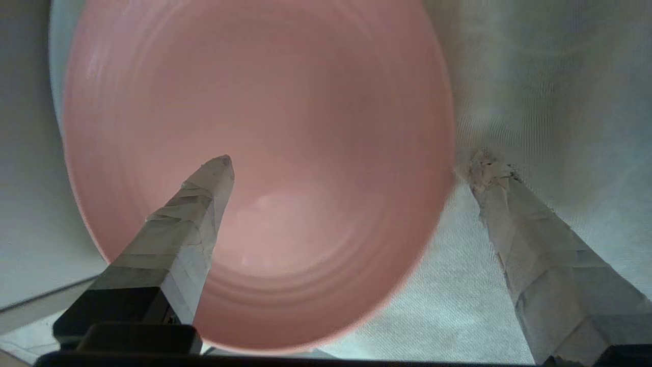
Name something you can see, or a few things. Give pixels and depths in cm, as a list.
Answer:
- pink plate (264, 127): 15.5 cm

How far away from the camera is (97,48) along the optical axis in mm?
164

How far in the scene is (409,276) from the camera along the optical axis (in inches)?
5.08

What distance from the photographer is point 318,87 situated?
0.141 meters

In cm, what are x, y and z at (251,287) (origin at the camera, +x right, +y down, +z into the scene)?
(-3.9, 5.2, 16.7)

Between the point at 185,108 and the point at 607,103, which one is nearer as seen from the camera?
the point at 607,103

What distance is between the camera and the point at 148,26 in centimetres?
16.4

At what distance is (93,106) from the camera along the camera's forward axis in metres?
0.174

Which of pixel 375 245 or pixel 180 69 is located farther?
pixel 180 69

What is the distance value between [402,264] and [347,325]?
0.036 m

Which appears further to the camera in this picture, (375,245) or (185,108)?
(185,108)

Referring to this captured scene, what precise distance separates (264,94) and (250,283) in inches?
3.70

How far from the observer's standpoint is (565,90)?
110 millimetres

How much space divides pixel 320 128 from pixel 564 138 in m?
0.090

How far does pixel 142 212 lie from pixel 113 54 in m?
0.085

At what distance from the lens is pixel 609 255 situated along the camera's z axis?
0.107 meters

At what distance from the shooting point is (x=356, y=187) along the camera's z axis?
140 millimetres

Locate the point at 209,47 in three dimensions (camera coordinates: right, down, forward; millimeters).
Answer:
(-59, -68, 162)
